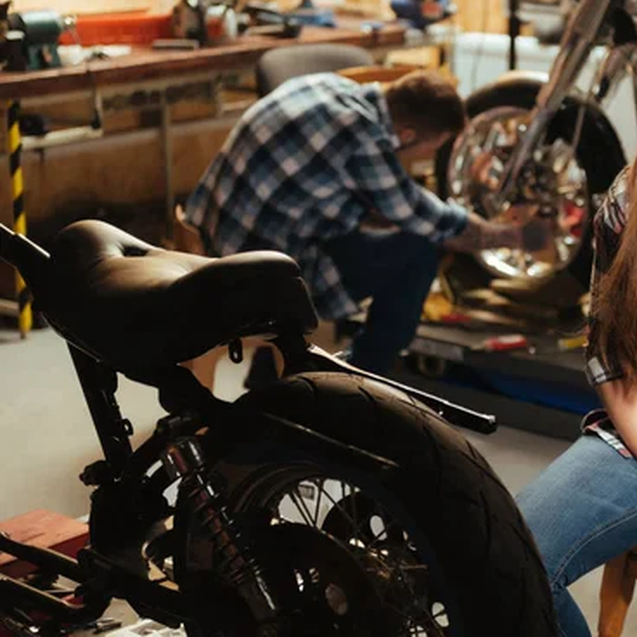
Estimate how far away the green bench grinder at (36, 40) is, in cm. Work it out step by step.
Edges: (8, 27), (66, 27)
Actual span ≈ 18.0 cm
Apparent span = 66 − 8 = 58 px
Focal length ≈ 1540 px
Depth = focal length × actual span / apparent span = 1540 × 18.0 / 58 = 477.9 cm
